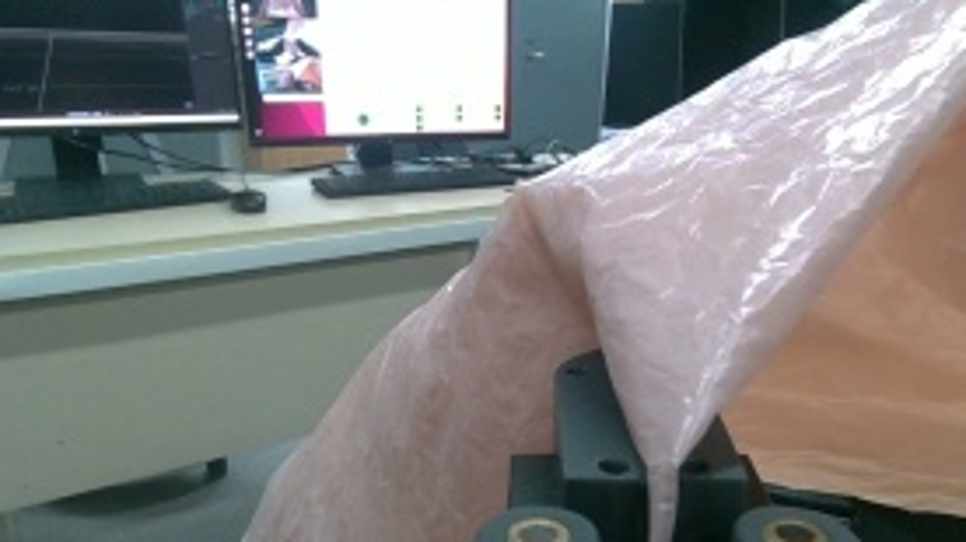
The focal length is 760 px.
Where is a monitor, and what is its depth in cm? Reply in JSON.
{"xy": [376, 47], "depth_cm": 160.3}
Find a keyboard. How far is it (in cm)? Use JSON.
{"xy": [103, 197], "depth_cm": 134.4}
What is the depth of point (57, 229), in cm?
120.6
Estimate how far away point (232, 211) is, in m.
1.370
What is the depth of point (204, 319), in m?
1.265
